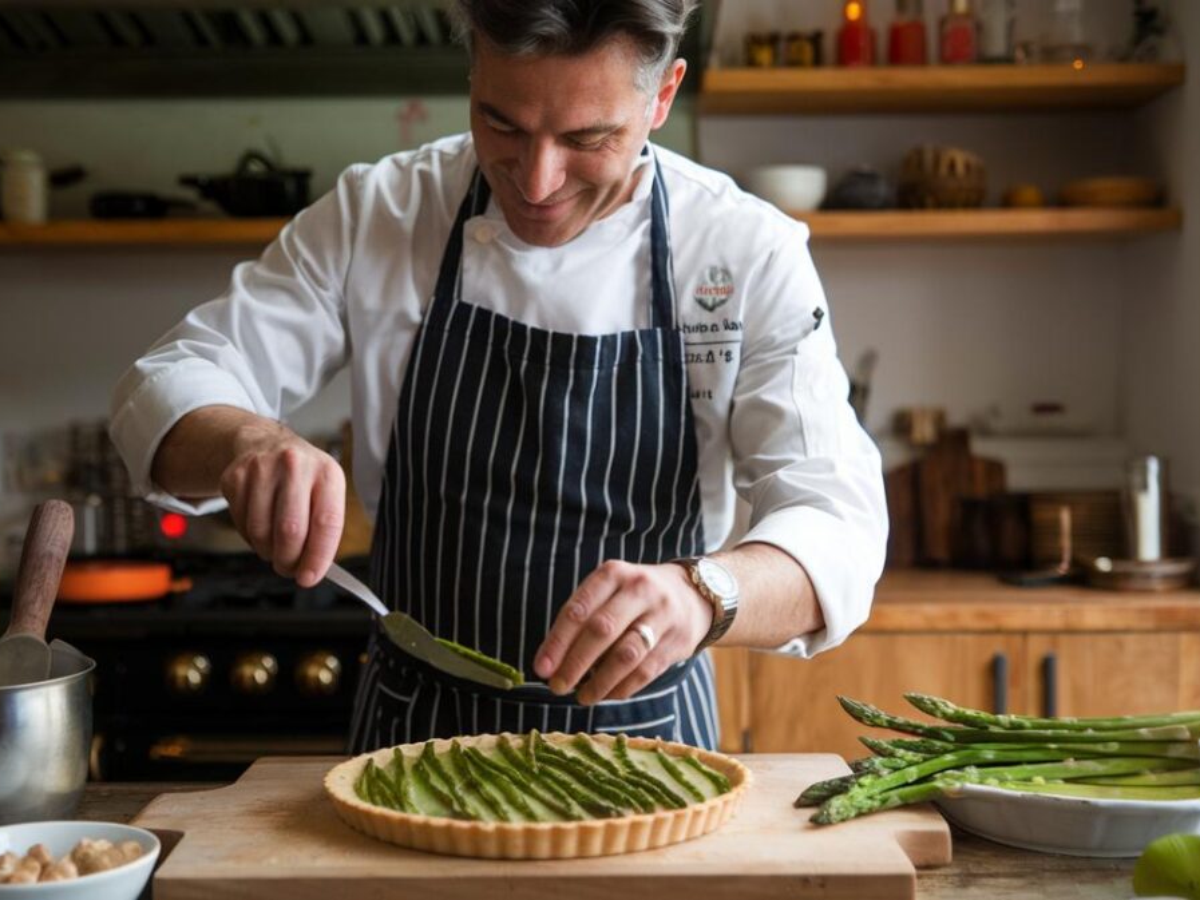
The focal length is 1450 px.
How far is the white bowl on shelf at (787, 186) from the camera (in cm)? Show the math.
Opposite edges: (748, 187), (828, 187)
Physical size ≈ 18.3 cm
Apparent size = 828 - 748 = 80 px
Depth = focal length * physical size / apparent size = 1450 * 18.3 / 80 = 331.7 cm
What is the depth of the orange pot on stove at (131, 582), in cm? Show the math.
Opposite edges: (61, 582), (189, 582)
Physical size ≈ 27.1 cm
Apparent size = 189 - 61 = 128 px
Depth = focal length * physical size / apparent size = 1450 * 27.1 / 128 = 307.0 cm
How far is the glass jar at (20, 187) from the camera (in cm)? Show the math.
Opposite edges: (23, 149), (23, 225)
Physical size ≈ 18.0 cm
Apparent size = 225 - 149 = 76 px
Depth = focal length * physical size / apparent size = 1450 * 18.0 / 76 = 343.4 cm
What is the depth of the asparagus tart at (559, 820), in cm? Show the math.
Opposite edges: (323, 785), (749, 785)
Physical size ≈ 37.4 cm
Apparent size = 749 - 323 = 426 px
Depth = focal length * physical size / apparent size = 1450 * 37.4 / 426 = 127.3 cm
